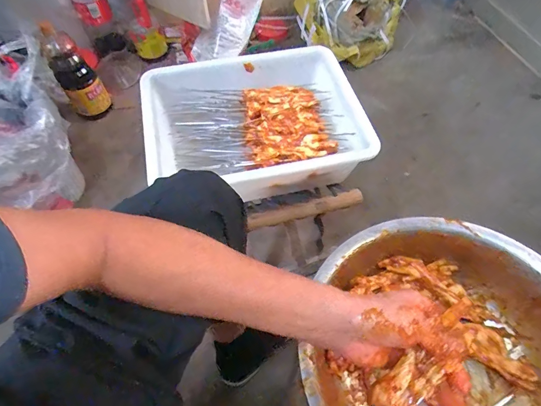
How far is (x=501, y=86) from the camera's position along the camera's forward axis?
111.5 centimetres

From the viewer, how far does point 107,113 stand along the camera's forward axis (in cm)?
109.1

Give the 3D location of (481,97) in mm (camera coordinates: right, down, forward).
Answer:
(671, -336, 1101)

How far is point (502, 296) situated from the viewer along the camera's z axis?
49.4cm

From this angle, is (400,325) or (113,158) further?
(113,158)

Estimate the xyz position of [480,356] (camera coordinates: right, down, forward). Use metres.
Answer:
(0.282, 0.206, 0.464)

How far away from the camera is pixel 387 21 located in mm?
1090

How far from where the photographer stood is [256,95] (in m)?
0.635

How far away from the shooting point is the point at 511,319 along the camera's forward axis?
488 millimetres

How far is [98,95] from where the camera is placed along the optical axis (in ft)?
3.350

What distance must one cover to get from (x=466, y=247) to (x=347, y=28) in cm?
87.5

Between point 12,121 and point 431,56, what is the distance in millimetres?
1245

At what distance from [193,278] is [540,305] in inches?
17.98

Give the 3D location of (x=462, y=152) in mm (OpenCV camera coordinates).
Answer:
(552, -144, 995)

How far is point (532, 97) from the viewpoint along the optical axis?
42.55 inches

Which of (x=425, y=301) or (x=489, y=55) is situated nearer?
(x=425, y=301)

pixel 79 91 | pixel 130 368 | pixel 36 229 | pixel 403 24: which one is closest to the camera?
pixel 36 229

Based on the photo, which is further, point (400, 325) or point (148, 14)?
point (148, 14)

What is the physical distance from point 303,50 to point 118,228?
0.534 metres

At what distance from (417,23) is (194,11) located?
2.684 feet

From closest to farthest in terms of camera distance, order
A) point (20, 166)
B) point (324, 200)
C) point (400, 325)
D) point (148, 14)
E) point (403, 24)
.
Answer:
point (400, 325) → point (324, 200) → point (20, 166) → point (148, 14) → point (403, 24)

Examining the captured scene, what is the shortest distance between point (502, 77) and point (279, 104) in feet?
3.080

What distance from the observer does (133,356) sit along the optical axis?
340 mm
